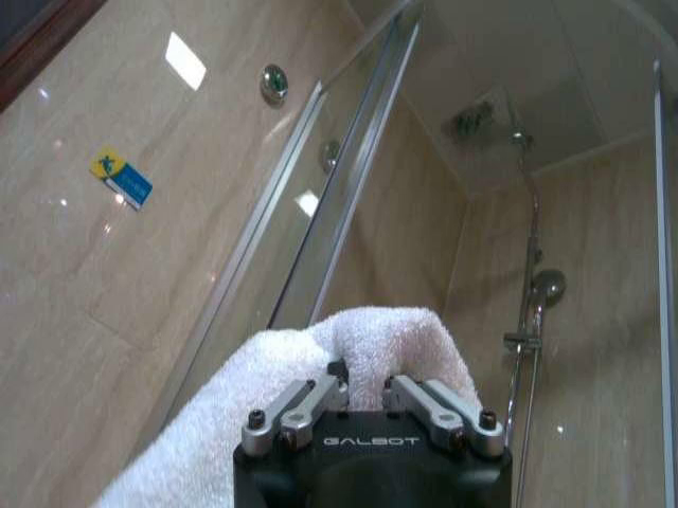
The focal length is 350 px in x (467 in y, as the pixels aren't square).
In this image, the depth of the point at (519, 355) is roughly 1.125 meters.
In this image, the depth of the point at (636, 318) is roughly 0.945 meters.
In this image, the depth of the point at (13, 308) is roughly 0.709 meters.
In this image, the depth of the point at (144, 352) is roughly 0.832 meters.
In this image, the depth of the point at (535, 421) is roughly 1.005 meters.
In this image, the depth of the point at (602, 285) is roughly 1.047 meters.
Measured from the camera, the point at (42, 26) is 0.783 meters away.
